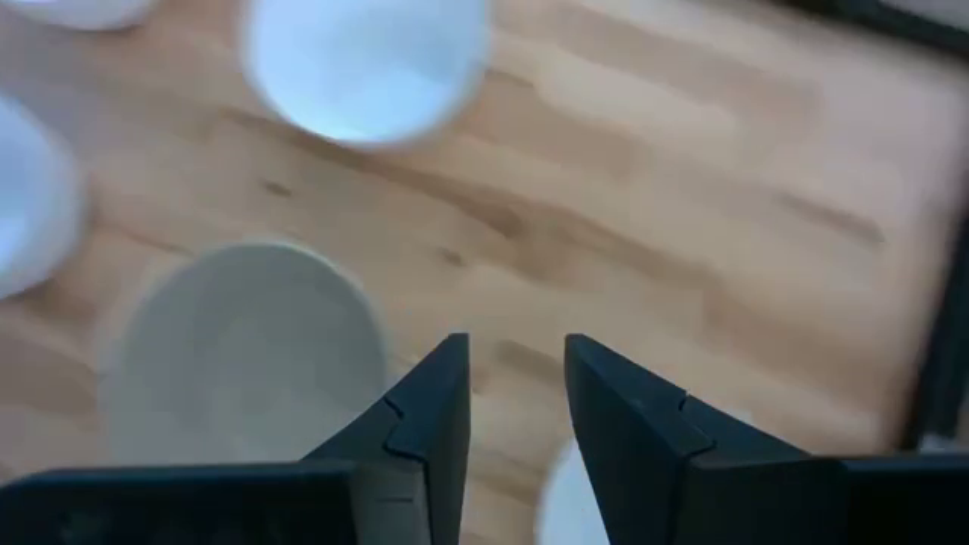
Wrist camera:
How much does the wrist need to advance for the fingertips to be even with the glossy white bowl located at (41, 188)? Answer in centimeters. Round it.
25 cm
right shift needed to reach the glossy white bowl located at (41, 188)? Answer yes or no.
No
